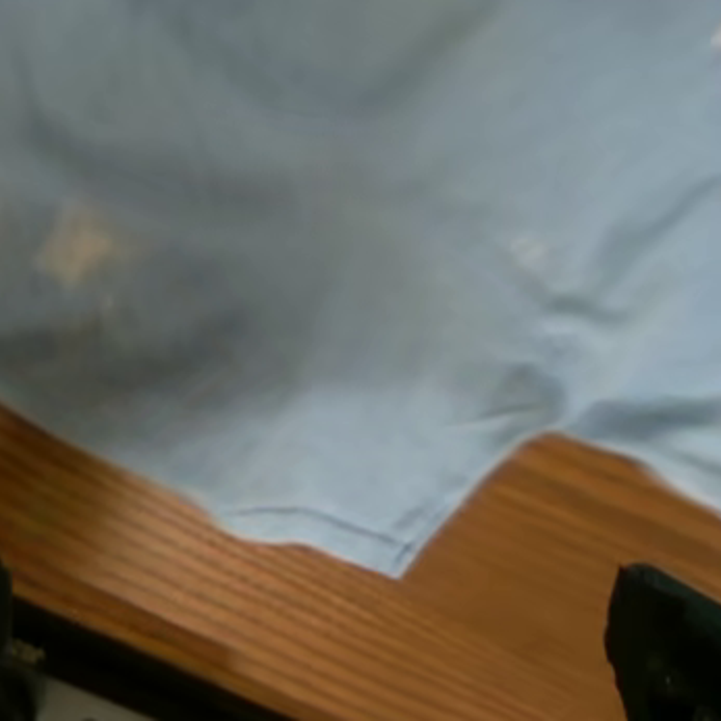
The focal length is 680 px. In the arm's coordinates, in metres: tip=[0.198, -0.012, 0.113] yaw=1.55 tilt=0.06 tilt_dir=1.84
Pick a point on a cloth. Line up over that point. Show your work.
Cloth: at (327, 229)
Spot straight below the gripper: (291, 293)
Offset right in the picture ≈ 0.011 m
Offset up in the picture ≈ 0.019 m
Picture right, in the arm's axes = (cos(yaw), sin(yaw)) = (cos(1.55), sin(1.55)) = (0.021, 1.000)
Picture up, in the arm's axes = (-sin(yaw), cos(yaw)) = (-1.000, 0.021)
Move = offset right × picture right + offset up × picture up = 0.011 × (0.021, 1.000) + 0.019 × (-1.000, 0.021) = (-0.019, 0.011) m
New position = tip + move = (0.198, -0.012) + (-0.019, 0.011) = (0.179, -0.001) m
Length of the move = √((-0.019)² + 0.011²) = 0.022 m
Lined up before the move (within 0.02 m)? 0.022 ≥ 0.02, so no
